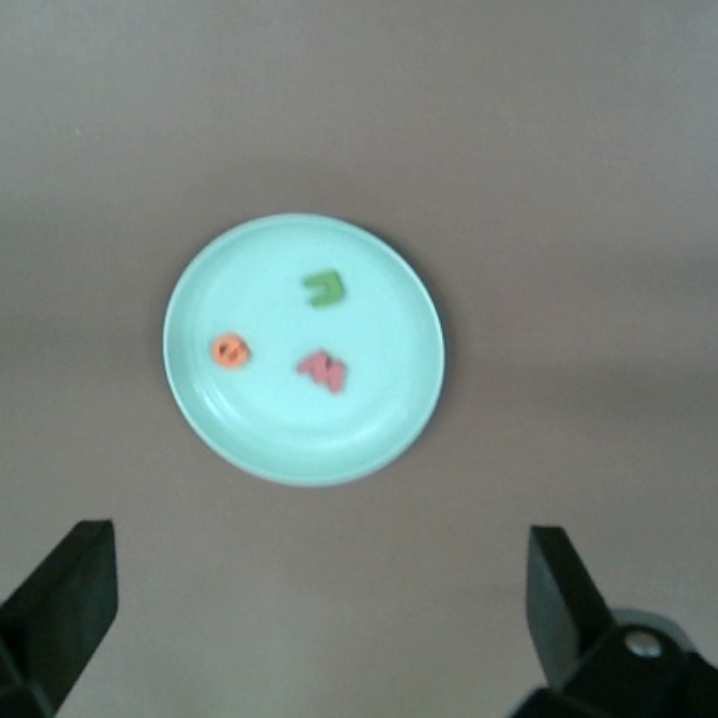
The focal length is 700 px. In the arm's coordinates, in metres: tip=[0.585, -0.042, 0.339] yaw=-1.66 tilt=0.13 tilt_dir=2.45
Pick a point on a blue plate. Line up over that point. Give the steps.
Blue plate: at (303, 332)
Spot straight below the gripper: (388, 266)
Gap right in the picture: about -0.063 m
Gap up in the picture: about -0.050 m
Picture right, in the arm's axes = (cos(yaw), sin(yaw)) = (cos(-1.66), sin(-1.66)) = (-0.089, -0.996)
Picture up, in the arm's axes = (-sin(yaw), cos(yaw)) = (0.996, -0.089)
Move = gap right * picture right + gap up * picture up = -0.063 * (-0.089, -0.996) + (-0.050) * (0.996, -0.089) = (-0.044, 0.067) m
Goal = tip + move = (0.585, -0.042) + (-0.044, 0.067) = (0.541, 0.025) m
Length of the move = sqrt((-0.044)^2 + 0.067^2) = 0.080 m
Lined up to begin with (within 0.02 m)? 0.080 >= 0.02, so no
